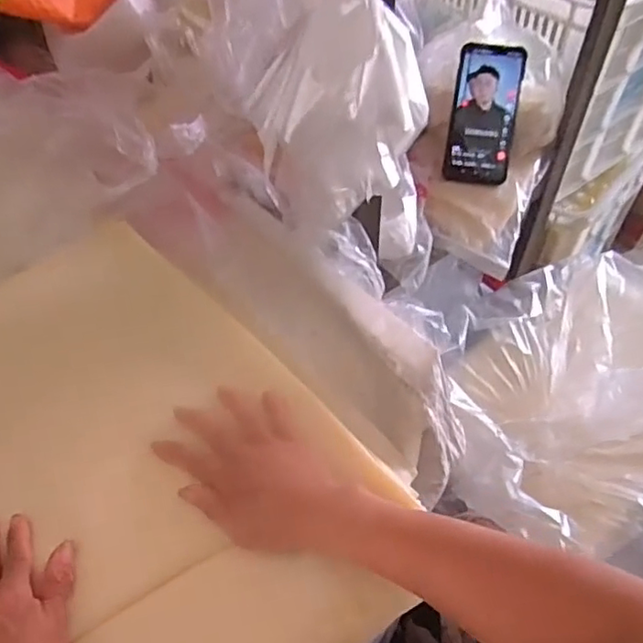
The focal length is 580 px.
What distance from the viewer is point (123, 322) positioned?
1.862ft

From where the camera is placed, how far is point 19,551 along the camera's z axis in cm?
41.5

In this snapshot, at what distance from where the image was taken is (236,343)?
0.54 m

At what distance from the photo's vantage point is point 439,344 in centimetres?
62.0

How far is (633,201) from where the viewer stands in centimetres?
142.4

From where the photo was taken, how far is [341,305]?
1.840 ft

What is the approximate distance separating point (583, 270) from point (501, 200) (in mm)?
333

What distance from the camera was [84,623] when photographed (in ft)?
1.23

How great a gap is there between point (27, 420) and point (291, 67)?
1.159 ft

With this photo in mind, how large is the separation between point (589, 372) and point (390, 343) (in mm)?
434

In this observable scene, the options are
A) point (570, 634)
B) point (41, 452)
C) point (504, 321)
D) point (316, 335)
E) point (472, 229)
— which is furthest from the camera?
point (504, 321)

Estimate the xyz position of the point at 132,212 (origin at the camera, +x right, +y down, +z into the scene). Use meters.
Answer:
(-0.207, -0.115, 0.658)

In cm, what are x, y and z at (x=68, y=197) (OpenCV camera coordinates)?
(-25.5, -12.0, 60.6)

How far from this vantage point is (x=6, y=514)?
0.44m

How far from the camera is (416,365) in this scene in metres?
0.50

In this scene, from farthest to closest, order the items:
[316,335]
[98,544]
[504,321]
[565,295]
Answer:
[565,295] > [504,321] > [316,335] > [98,544]

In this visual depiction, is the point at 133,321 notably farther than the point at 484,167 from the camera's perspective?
No

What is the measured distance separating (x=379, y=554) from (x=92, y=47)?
28.70 inches

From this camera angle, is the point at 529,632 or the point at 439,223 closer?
the point at 529,632

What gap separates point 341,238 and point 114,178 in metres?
0.24

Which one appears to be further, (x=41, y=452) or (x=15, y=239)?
(x=15, y=239)

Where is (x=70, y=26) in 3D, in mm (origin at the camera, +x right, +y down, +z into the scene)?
(-304, -349, 764)

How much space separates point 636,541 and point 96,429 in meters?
0.62
